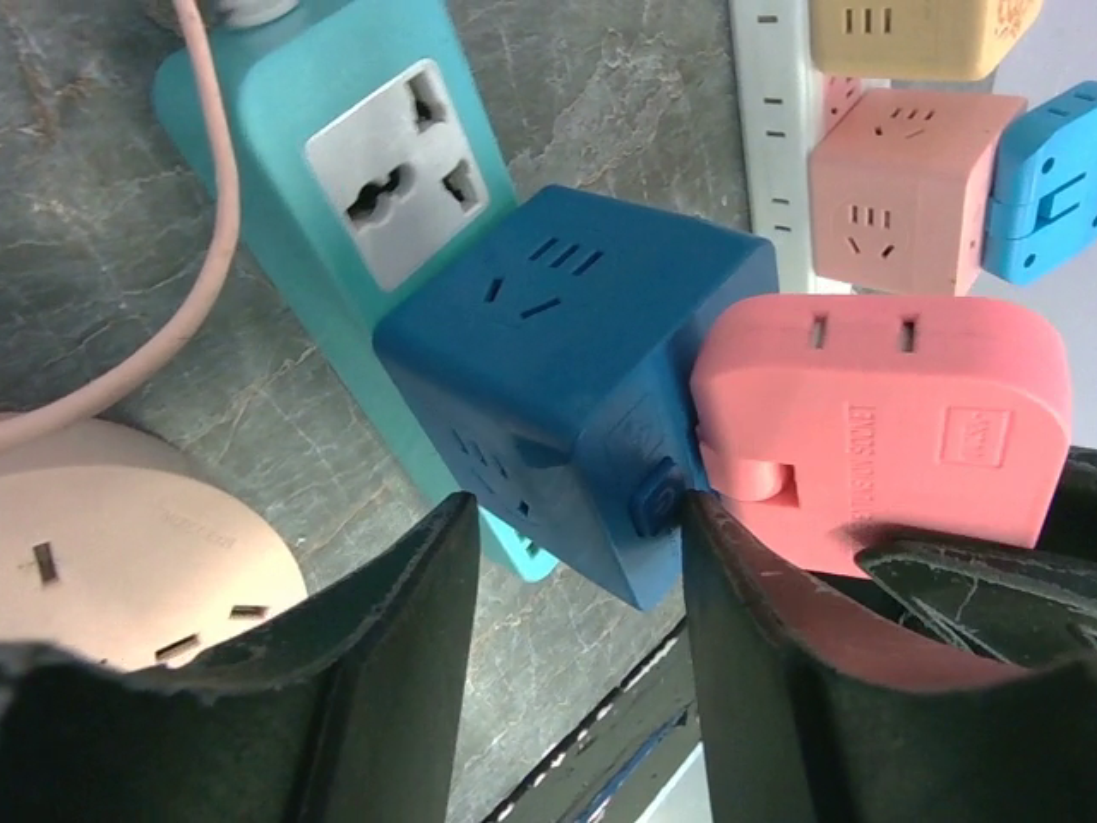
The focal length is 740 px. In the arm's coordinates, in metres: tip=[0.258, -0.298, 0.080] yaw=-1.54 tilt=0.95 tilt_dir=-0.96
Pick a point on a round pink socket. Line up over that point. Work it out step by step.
Round pink socket: at (36, 566)
Going straight down, the gripper lands at: (576, 506)
Error right in the picture: about -0.080 m
Error up in the picture: about 0.008 m, after correcting for the viewing angle (in raw pixels, the point is below the landing spot)
Picture right, in the arm's axes = (cos(yaw), sin(yaw)) = (cos(-1.54), sin(-1.54)) = (0.031, -1.000)
Picture up, in the arm's axes = (-sin(yaw), cos(yaw)) = (1.000, 0.031)
Move = error right * picture right + error up * picture up = -0.080 * (0.031, -1.000) + 0.008 * (1.000, 0.031) = (0.006, 0.080) m
New position = tip + move = (0.258, -0.298) + (0.006, 0.080) = (0.264, -0.218) m
Length of the move = sqrt(0.006^2 + 0.080^2) = 0.080 m
Already lined up (within 0.02 m)? 0.080 >= 0.02, so no
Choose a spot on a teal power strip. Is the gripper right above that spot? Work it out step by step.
Teal power strip: at (362, 155)
Going straight down, the gripper lands at: (576, 506)
Error right in the picture: about -0.013 m
Error up in the picture: about 0.066 m
Picture right, in the arm's axes = (cos(yaw), sin(yaw)) = (cos(-1.54), sin(-1.54)) = (0.031, -1.000)
Picture up, in the arm's axes = (-sin(yaw), cos(yaw)) = (1.000, 0.031)
Move = error right * picture right + error up * picture up = -0.013 * (0.031, -1.000) + 0.066 * (1.000, 0.031) = (0.066, 0.015) m
New position = tip + move = (0.258, -0.298) + (0.066, 0.015) = (0.324, -0.283) m
Length of the move = sqrt(0.066^2 + 0.015^2) = 0.068 m
Lined up (within 0.02 m)? 0.068 >= 0.02, so no
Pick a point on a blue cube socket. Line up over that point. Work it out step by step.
Blue cube socket: at (559, 369)
Going straight down, the gripper lands at: (576, 506)
Error right in the picture: about -0.010 m
Error up in the picture: about 0.034 m
Picture right, in the arm's axes = (cos(yaw), sin(yaw)) = (cos(-1.54), sin(-1.54)) = (0.031, -1.000)
Picture up, in the arm's axes = (-sin(yaw), cos(yaw)) = (1.000, 0.031)
Move = error right * picture right + error up * picture up = -0.010 * (0.031, -1.000) + 0.034 * (1.000, 0.031) = (0.034, 0.011) m
New position = tip + move = (0.258, -0.298) + (0.034, 0.011) = (0.292, -0.287) m
Length of the move = sqrt(0.034^2 + 0.011^2) = 0.036 m
Already lined up (within 0.02 m)? 0.036 >= 0.02, so no
